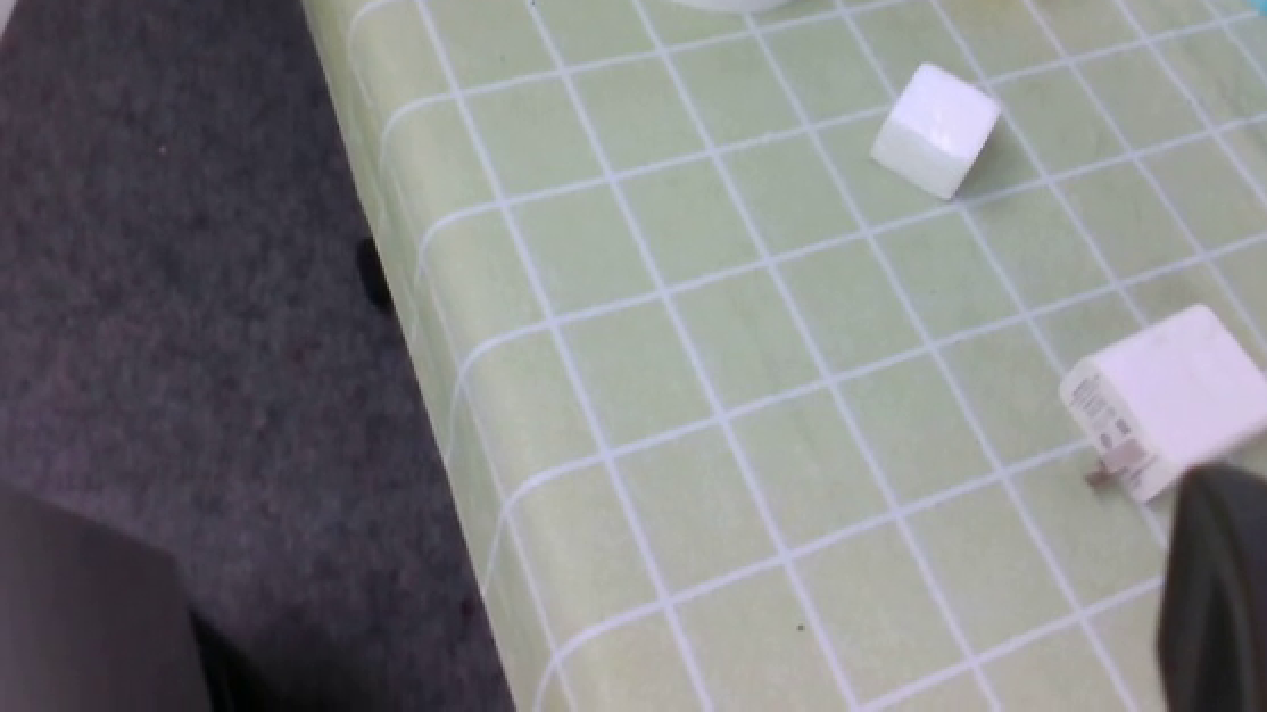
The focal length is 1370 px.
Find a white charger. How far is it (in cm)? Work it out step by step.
Pixel: (1177, 401)
Edges: (1093, 444), (1245, 352)
Span in pixels = sqrt((1245 - 1093)**2 + (444 - 352)**2) = 178 px
Physical span ~ 6.1 cm
Distance = focal length * physical span / span in pixels = 1370 * 6.1 / 178 = 46.9 cm
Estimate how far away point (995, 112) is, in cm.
49.6
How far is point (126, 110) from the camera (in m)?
1.371
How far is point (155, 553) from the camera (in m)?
0.954
